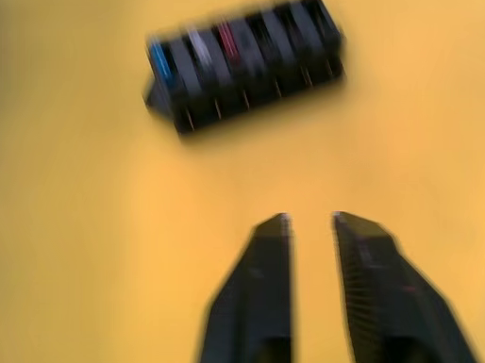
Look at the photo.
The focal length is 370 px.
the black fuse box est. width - 1.7 in.
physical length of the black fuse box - 3.9 in.
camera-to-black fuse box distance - 6.6 in.
